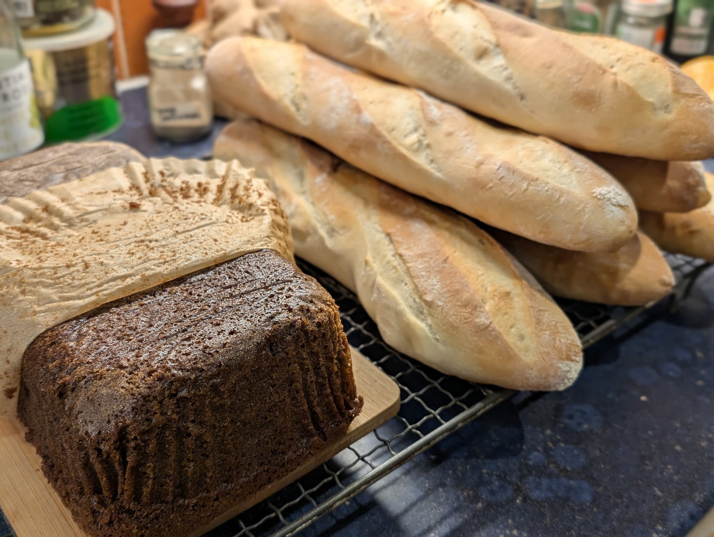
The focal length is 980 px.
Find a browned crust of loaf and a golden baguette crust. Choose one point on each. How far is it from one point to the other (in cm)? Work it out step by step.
Browned crust of loaf: pixel (422, 262), depth ≈ 66.9 cm
Golden baguette crust: pixel (427, 144), depth ≈ 69.2 cm
Offset in the image plane ≈ 8.3 cm
Depth offset = 69.2 - 66.9 = 2.3 cm
Distance = √(offset in the image plane² + depth offset²) = √(8.3² + 2.3²) = 8.6 cm
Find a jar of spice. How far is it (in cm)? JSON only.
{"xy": [177, 86], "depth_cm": 88.7}
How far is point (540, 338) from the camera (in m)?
0.645
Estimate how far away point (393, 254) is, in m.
0.682
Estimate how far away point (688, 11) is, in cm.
98.5
